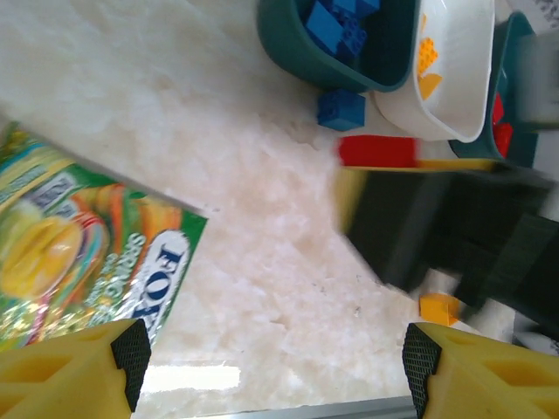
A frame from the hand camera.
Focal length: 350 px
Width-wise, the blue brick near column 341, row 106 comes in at 4.8 cm.
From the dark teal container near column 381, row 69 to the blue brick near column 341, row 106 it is 7.1 cm.
